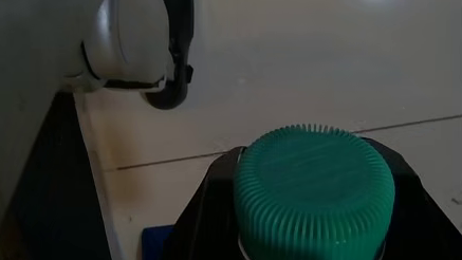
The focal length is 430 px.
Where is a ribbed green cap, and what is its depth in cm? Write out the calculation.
Position in the image: (314, 192)
Edge pixels: (236, 207), (392, 207)
Size in pixels = 392 - 236 = 156 px
True size ~ 2.5 cm
Distance = focal length * true size / size in pixels = 430 * 2.5 / 156 = 6.9 cm
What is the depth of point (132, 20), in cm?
25.5
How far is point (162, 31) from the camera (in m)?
0.329
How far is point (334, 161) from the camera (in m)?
0.073
